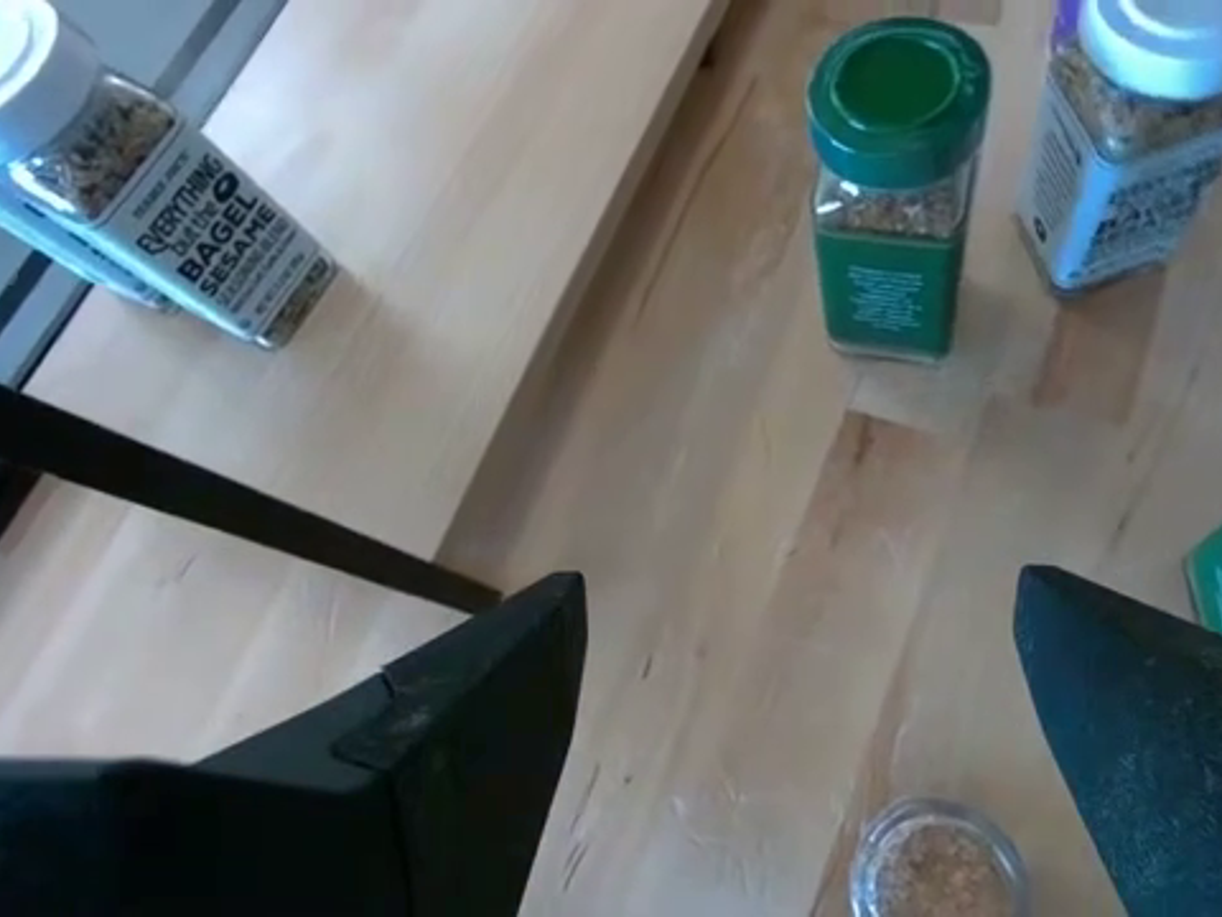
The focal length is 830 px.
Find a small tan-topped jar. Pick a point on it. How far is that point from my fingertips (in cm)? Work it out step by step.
Where the fingertips would meet: pixel (792, 610), depth ≈ 11.0 cm
Small tan-topped jar: pixel (940, 869), depth ≈ 18.1 cm
Ahead = object depth − fingertip depth = 18.1 − 11.0 = 7.1 cm
Right of the fingertips ≈ 4.0 cm
Down from the fingertips ≈ 7.0 cm
Total distance = √(ahead² + right² + down²) = √(7.1² + 4.0² + 7.0²) = 10.7 cm
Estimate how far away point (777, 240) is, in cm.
31.8
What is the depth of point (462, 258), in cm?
28.8
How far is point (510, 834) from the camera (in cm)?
8.0
